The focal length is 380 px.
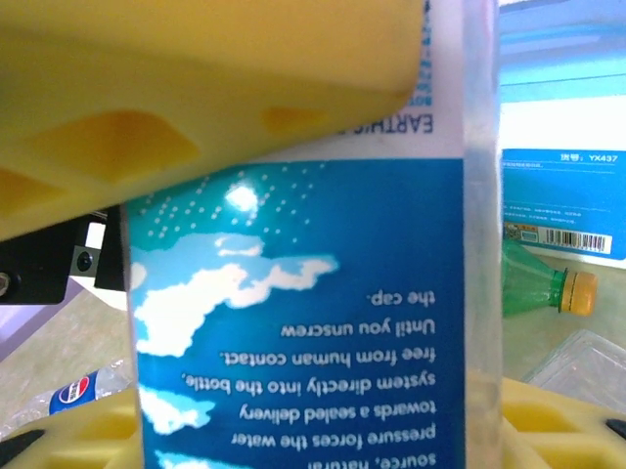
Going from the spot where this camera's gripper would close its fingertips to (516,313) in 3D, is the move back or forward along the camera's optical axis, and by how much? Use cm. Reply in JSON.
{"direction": "forward", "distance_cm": 18.4}

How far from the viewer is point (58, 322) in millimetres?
553

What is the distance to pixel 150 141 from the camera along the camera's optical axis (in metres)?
0.04

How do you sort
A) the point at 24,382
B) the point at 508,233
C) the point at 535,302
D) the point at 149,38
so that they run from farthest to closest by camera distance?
1. the point at 24,382
2. the point at 508,233
3. the point at 535,302
4. the point at 149,38

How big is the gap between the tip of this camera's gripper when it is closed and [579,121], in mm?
223

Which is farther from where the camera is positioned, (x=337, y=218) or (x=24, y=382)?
(x=24, y=382)

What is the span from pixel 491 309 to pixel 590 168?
0.25 meters

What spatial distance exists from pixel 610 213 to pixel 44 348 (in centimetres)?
65.1

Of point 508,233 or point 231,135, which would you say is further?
point 508,233

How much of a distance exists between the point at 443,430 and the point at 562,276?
25.9 cm

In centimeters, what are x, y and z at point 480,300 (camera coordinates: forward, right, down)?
(4.9, 2.1, 0.8)

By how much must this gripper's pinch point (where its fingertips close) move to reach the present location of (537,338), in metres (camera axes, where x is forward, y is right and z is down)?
(0.185, 0.162, 0.040)

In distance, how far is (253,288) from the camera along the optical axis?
0.05 m

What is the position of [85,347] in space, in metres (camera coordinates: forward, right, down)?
(0.482, -0.294, 0.144)

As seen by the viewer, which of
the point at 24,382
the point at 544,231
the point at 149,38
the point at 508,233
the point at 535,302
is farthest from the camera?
the point at 24,382

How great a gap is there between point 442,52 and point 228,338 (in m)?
0.04

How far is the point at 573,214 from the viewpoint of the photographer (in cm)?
27.2

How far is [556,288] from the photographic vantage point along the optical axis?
0.26 m

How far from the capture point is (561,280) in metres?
0.26

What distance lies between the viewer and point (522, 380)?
262 millimetres

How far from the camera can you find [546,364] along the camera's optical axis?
263mm

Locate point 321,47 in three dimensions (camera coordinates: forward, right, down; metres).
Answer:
(0.041, 0.001, -0.020)

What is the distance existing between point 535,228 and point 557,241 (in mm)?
20

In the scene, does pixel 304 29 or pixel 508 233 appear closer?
pixel 304 29

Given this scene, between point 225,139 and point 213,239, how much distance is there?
0.01 metres

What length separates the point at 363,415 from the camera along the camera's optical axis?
4.6 cm

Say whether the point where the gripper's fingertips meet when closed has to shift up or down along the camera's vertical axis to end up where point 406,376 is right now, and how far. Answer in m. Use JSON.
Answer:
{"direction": "up", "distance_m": 0.019}
